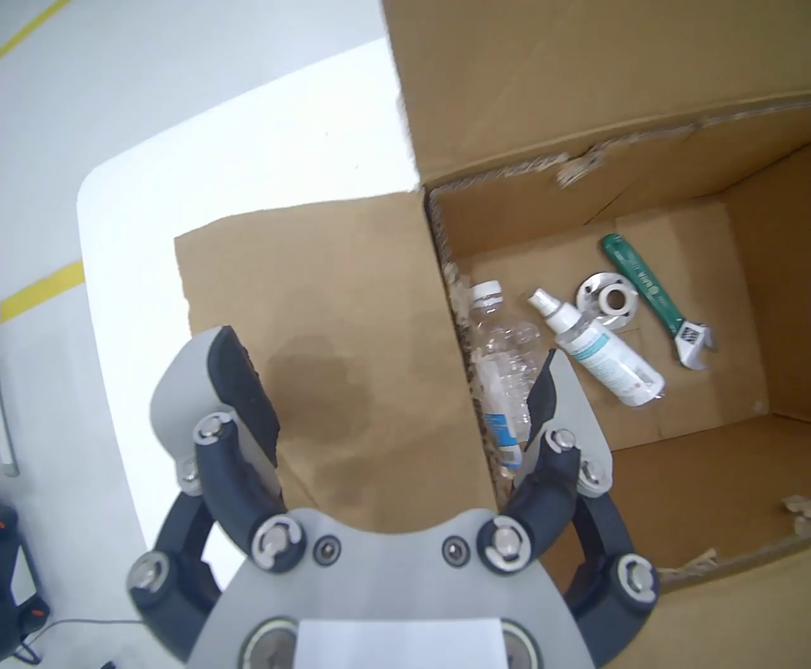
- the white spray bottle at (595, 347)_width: 3.6 centimeters
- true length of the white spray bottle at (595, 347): 13.5 centimeters
